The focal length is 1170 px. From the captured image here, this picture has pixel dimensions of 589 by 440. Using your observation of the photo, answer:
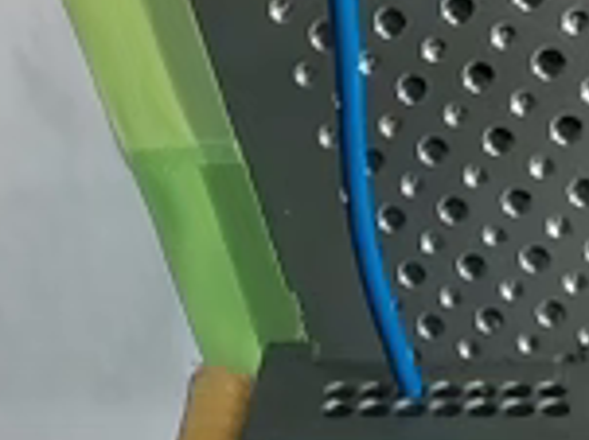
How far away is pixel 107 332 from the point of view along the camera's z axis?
427 millimetres

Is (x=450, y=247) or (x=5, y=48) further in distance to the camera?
(x=5, y=48)

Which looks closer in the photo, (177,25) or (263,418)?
(263,418)

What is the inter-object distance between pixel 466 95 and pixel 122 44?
104mm

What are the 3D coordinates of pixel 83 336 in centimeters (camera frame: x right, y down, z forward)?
(-7.5, 4.2, 43.3)

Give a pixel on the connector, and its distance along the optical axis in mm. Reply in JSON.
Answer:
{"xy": [442, 430], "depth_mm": 112}

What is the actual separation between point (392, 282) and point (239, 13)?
9.5 cm

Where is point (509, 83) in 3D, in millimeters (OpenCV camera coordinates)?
(58, -37, 317)

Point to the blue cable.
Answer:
(356,75)

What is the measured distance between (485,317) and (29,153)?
15.7cm

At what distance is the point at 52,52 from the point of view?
14.46 inches

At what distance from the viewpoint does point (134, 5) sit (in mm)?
347

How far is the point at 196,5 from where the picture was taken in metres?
0.34

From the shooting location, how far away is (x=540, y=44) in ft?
1.01

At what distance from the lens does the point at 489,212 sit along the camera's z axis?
1.115 ft

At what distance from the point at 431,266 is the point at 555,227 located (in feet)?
0.14

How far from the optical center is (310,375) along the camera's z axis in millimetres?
124

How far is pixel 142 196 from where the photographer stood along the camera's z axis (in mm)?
384

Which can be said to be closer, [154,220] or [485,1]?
[485,1]
